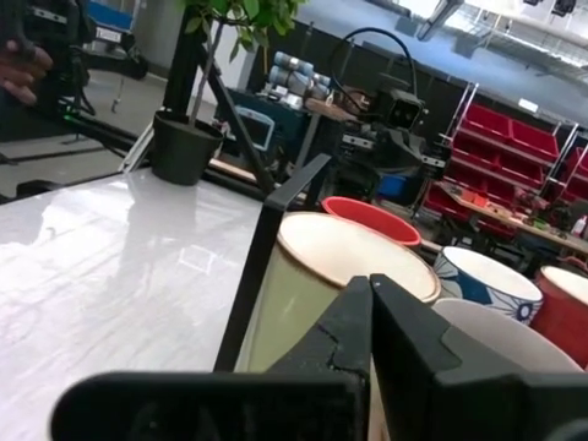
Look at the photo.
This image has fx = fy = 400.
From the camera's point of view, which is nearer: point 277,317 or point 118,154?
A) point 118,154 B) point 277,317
B) point 277,317
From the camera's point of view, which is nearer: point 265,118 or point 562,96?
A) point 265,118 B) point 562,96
A) point 265,118
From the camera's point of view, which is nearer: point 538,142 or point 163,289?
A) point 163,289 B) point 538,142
A) point 163,289
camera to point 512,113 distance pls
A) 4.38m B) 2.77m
A) 4.38m
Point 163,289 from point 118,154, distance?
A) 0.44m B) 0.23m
A) 0.44m
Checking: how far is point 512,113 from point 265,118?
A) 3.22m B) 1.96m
A) 3.22m
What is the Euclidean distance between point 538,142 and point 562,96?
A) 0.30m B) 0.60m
B) 0.60m
